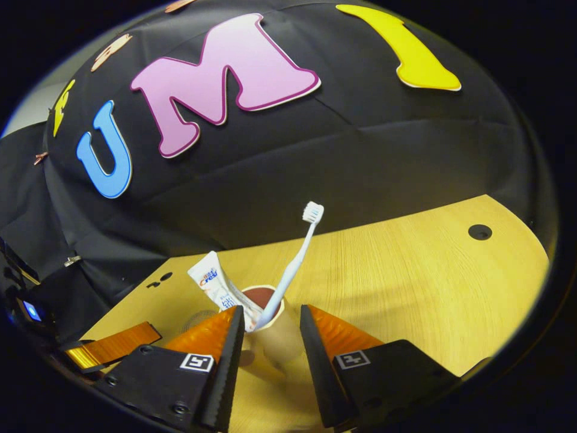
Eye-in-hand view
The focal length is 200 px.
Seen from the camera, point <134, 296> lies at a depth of 41 cm.
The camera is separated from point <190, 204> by 42 cm.
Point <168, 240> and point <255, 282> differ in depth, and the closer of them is point <255, 282>.
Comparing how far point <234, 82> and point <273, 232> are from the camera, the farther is point <273, 232>.
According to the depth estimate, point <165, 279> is 47 cm from the camera.
